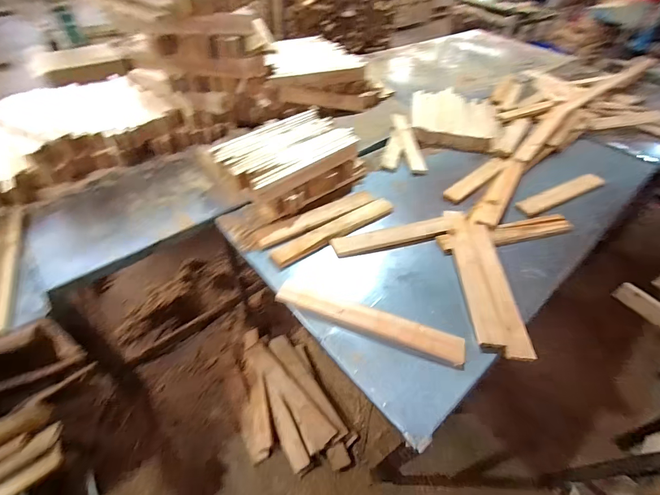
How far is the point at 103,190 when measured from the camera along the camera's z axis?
1.212 meters

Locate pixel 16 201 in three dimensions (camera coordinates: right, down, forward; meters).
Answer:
(-1.064, -0.156, 1.106)

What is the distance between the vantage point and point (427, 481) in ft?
3.920

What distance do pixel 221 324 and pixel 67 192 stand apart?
795mm

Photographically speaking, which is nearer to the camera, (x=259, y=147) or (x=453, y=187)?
(x=259, y=147)

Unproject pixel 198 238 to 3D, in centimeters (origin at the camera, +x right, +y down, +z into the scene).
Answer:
(-72.4, -4.8, 179.2)

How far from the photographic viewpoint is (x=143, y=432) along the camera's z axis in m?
1.225

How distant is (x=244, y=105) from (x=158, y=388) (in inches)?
49.32

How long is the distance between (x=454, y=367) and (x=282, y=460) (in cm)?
79.1

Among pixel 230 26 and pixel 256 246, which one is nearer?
pixel 256 246

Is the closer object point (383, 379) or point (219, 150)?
point (383, 379)

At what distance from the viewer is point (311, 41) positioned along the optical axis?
1859 mm

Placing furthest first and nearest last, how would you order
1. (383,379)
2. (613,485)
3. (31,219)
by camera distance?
(613,485) → (31,219) → (383,379)

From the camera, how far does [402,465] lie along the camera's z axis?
3.982ft

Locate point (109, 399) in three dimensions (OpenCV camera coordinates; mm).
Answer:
(-839, 578, 1244)

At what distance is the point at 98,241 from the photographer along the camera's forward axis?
1.062 metres

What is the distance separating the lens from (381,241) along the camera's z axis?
110.2 cm

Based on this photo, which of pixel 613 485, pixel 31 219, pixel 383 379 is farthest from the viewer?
pixel 613 485

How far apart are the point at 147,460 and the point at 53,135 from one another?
4.024 ft

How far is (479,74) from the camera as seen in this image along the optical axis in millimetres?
2081

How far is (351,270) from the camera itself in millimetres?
1027

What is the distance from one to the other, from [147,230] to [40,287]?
0.335 metres

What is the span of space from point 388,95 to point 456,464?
1.791 metres
